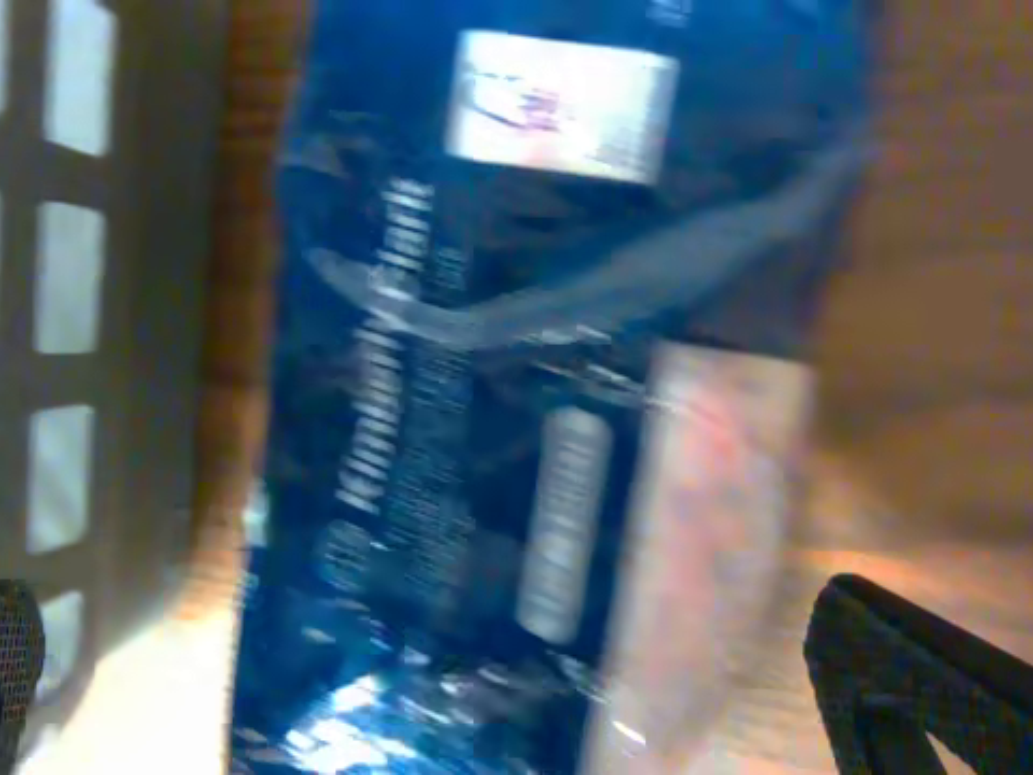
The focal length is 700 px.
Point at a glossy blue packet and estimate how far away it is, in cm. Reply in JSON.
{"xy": [571, 179], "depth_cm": 7.9}
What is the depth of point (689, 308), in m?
0.08
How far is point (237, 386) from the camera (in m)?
0.17
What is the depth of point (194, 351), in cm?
17.5
